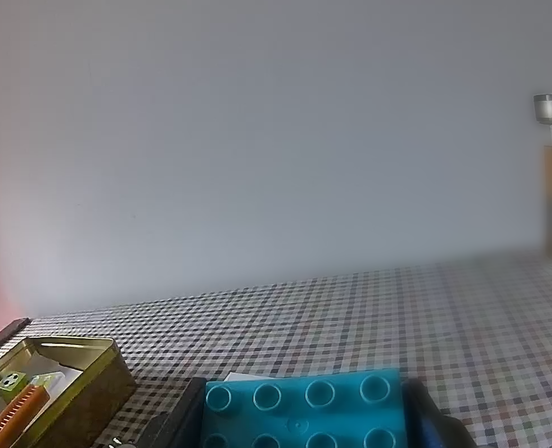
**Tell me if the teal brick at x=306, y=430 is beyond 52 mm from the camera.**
yes

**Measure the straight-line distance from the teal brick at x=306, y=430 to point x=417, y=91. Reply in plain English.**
Around 417 mm, point to point.

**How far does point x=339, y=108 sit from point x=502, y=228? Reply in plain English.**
The distance is about 268 mm.

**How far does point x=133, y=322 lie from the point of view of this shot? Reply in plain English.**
455 mm or so.

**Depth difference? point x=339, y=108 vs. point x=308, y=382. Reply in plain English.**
Just about 324 mm.

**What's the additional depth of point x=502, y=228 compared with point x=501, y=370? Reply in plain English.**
198 mm farther.

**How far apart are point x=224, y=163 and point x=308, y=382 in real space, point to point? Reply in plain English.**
Straight line: 402 mm.

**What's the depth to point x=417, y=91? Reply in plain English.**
Approximately 389 mm.

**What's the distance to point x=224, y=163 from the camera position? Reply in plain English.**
The depth is 464 mm.

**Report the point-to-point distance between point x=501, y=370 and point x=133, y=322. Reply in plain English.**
~456 mm

